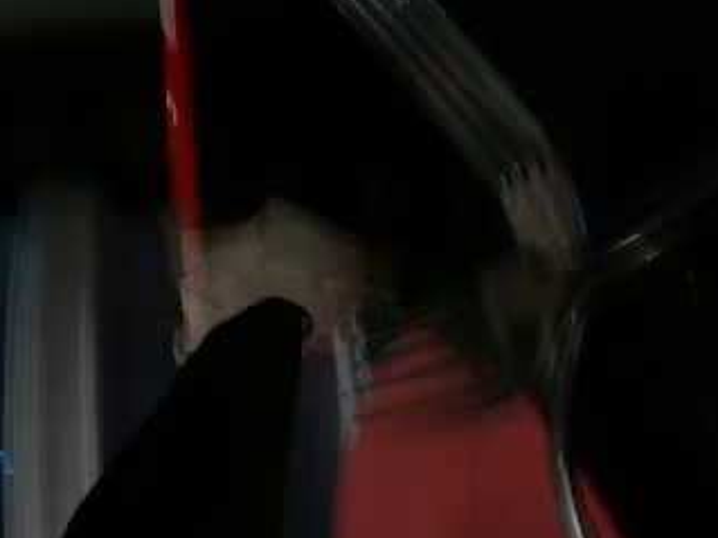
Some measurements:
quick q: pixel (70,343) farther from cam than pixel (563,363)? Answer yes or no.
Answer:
yes
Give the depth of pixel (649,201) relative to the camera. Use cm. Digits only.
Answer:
9.6
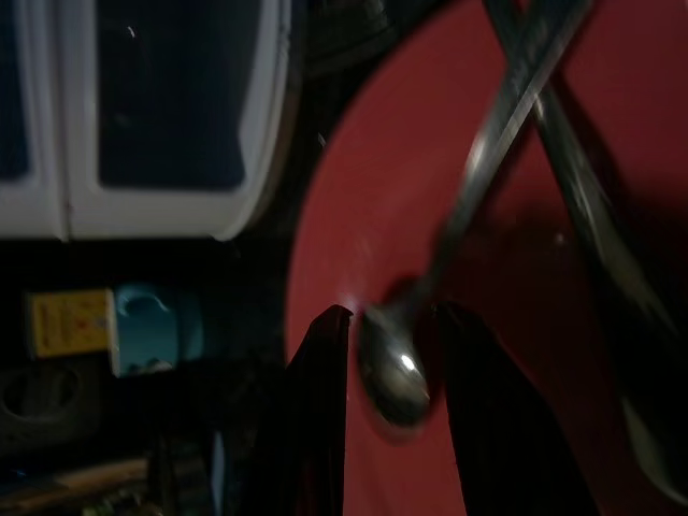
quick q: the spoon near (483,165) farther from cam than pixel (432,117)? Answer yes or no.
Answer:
no
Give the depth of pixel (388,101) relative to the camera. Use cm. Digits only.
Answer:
14.8
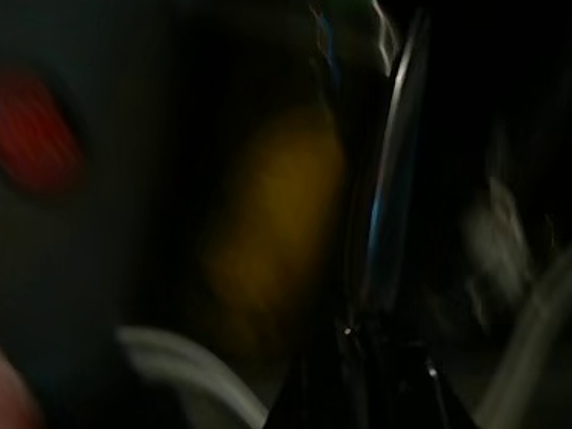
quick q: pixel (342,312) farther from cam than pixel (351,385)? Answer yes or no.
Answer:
yes
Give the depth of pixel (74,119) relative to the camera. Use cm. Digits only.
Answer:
26.9
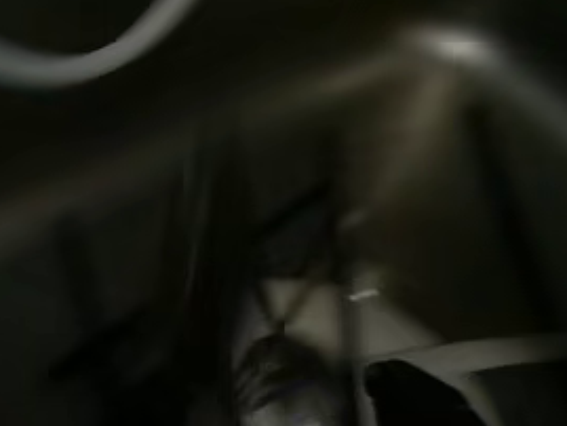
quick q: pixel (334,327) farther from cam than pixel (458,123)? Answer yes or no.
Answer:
no
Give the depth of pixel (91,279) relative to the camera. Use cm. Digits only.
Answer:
41.9
